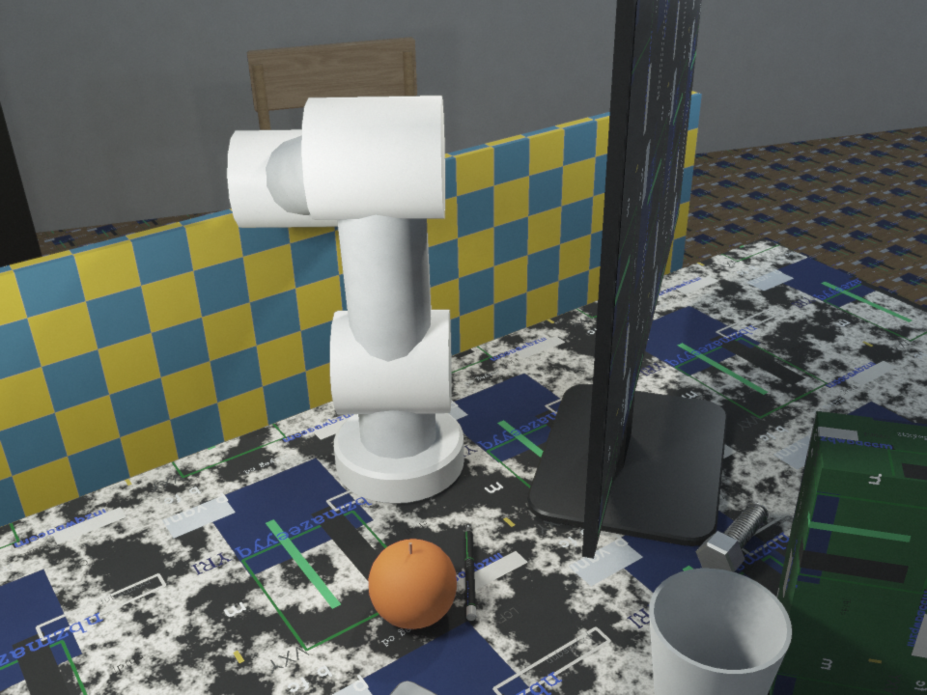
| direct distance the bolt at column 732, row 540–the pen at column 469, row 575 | 22cm |
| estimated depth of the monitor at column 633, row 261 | 62cm |
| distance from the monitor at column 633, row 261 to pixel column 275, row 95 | 197cm |
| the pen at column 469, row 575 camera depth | 80cm |
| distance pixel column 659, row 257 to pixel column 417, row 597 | 36cm |
